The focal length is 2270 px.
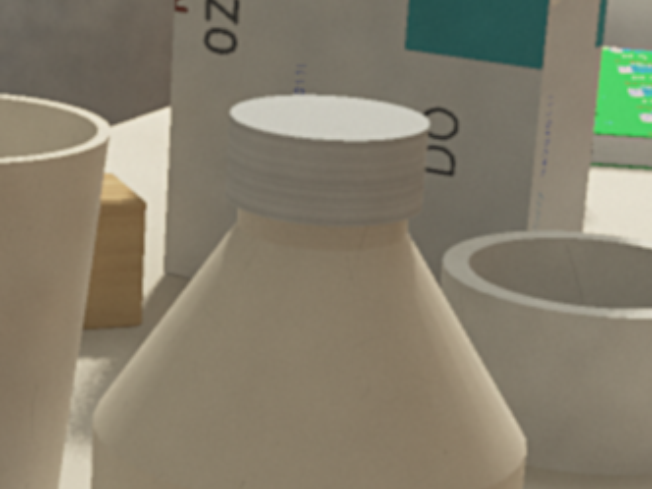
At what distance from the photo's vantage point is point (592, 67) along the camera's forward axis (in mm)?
794

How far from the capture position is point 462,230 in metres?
0.776

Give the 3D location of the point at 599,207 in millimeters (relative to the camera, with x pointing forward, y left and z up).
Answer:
(969, -115, 15)

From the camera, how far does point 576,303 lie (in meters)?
0.740

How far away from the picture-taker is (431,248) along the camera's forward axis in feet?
2.567

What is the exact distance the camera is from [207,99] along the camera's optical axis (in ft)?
2.655

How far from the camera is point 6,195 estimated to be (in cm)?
53.4

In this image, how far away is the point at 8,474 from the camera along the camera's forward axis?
1.849ft

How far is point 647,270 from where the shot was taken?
0.730m

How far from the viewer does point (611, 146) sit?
1.040 m
